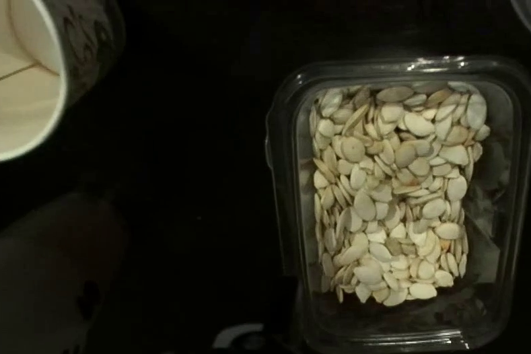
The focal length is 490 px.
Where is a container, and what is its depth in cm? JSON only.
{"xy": [457, 320], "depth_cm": 33.2}
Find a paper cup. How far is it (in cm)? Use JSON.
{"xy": [8, 58], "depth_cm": 26.8}
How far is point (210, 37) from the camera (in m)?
0.290
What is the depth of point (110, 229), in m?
0.324
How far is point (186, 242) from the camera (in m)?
0.354
